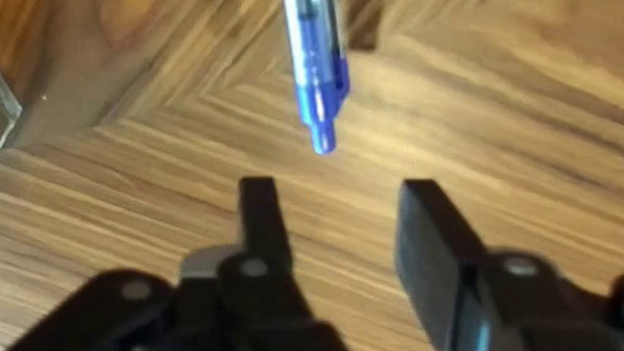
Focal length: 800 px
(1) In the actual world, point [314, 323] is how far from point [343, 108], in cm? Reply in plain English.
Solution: The distance is about 12.2cm.
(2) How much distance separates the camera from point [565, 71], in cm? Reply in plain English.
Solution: 21.9cm from the camera.
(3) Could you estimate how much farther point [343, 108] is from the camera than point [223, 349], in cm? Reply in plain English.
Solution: 10.4cm behind.
